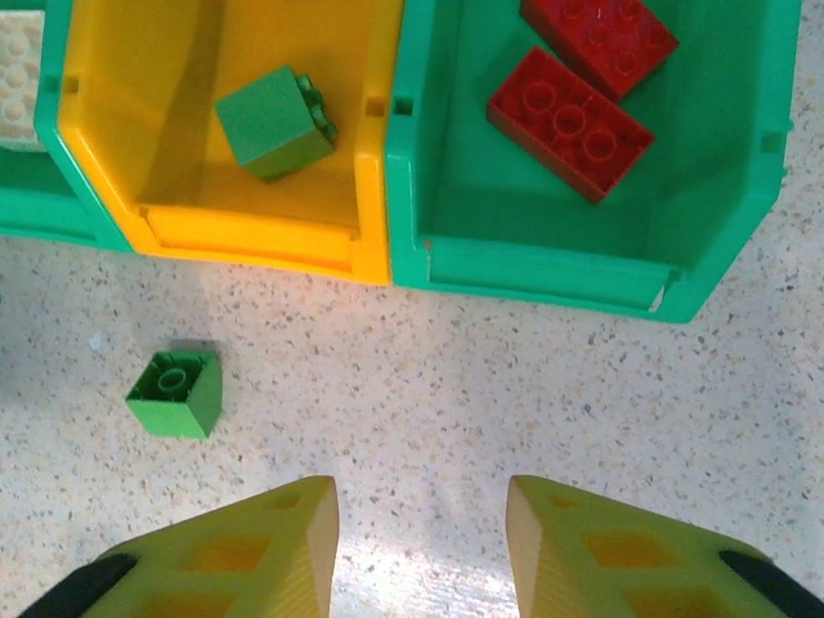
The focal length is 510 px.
If the camera turned away from the green lego at [272, 122] by mistake, from which edge of the view would the green lego at [272, 122] leave, right or left? left
Suppose a toy car drives from the green lego at [272, 122] straight to the photo's right side. Does it have to cross the middle of the photo? yes
